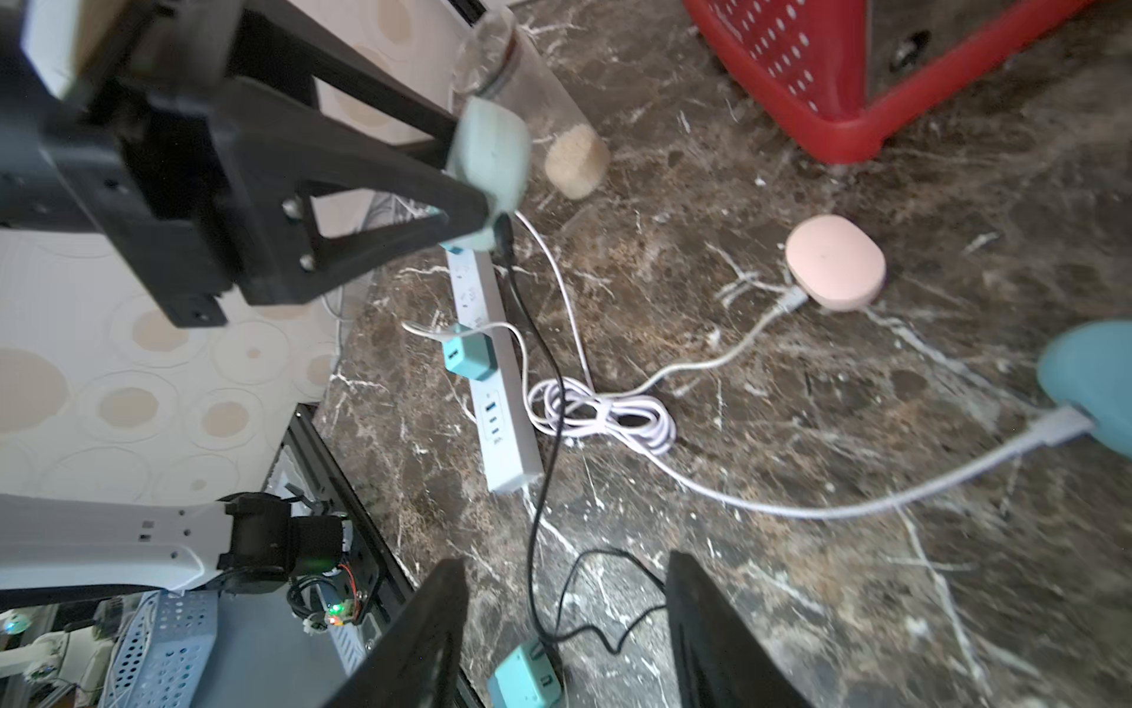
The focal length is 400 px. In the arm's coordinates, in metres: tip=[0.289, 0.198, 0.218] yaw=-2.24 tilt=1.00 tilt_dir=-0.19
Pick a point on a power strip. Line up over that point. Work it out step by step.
Power strip: at (513, 463)
Going straight down, the gripper lands at: (756, 545)
Offset right in the image ≈ -0.181 m
Offset up in the image ≈ 0.056 m
Image right, in the arm's axes = (cos(yaw), sin(yaw)) = (cos(-2.24), sin(-2.24)) = (-0.620, -0.784)
Image up, in the arm's axes = (-sin(yaw), cos(yaw)) = (0.784, -0.620)
Move = offset right × image right + offset up × image up = -0.181 × (-0.620, -0.784) + 0.056 × (0.784, -0.620) = (0.156, 0.107) m
Target = tip + move = (0.289, 0.198) + (0.156, 0.107) = (0.445, 0.305) m
Distance to move = √(0.156² + 0.107²) = 0.189 m
Lined up before moving (within 0.02 m)? 0.189 ≥ 0.02, so no
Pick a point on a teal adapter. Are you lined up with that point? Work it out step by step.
Teal adapter: at (469, 352)
Going straight down, the gripper lands at: (756, 545)
Offset right in the image ≈ -0.205 m
Offset up in the image ≈ 0.145 m
Image right, in the arm's axes = (cos(yaw), sin(yaw)) = (cos(-2.24), sin(-2.24)) = (-0.620, -0.784)
Image up, in the arm's axes = (-sin(yaw), cos(yaw)) = (0.784, -0.620)
Move = offset right × image right + offset up × image up = -0.205 × (-0.620, -0.784) + 0.145 × (0.784, -0.620) = (0.241, 0.071) m
Target = tip + move = (0.289, 0.198) + (0.241, 0.071) = (0.530, 0.269) m
Distance to move = √(0.241² + 0.071²) = 0.251 m
Lined up (within 0.02 m)? 0.251 ≥ 0.02, so no
